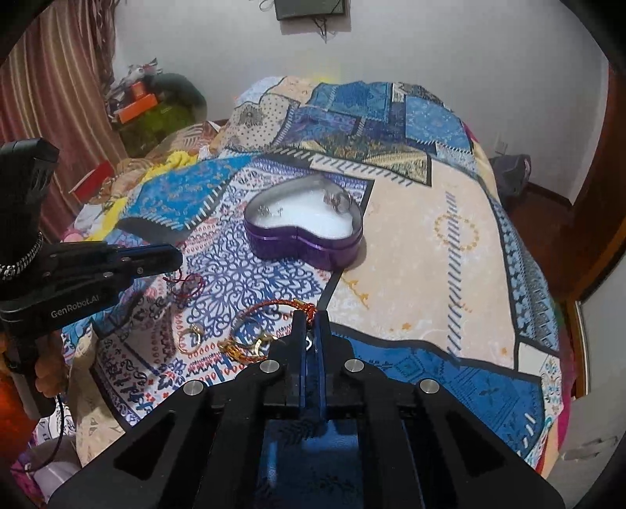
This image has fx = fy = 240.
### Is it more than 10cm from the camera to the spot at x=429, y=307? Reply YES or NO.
YES

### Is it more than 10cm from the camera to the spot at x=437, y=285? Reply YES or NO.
YES

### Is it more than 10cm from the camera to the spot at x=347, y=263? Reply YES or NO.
YES

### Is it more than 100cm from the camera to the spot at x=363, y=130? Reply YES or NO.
NO

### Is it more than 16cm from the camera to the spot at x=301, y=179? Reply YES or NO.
YES

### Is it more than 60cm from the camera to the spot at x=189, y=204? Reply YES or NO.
NO

